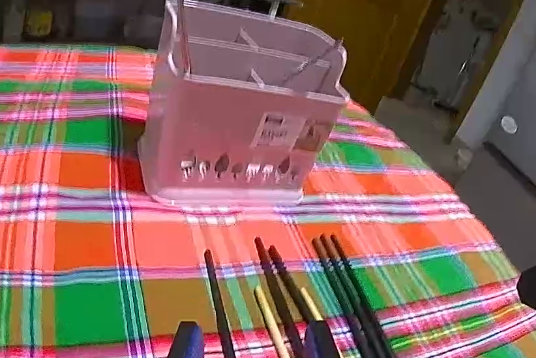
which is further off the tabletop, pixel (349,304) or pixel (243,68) pixel (243,68)
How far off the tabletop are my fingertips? 10cm
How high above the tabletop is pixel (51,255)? 0cm
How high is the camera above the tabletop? 21cm
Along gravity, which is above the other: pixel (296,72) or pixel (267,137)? pixel (296,72)
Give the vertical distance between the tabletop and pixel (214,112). 8cm
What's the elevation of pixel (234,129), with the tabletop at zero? 6cm
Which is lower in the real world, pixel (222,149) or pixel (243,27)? pixel (222,149)
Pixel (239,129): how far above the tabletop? 6cm
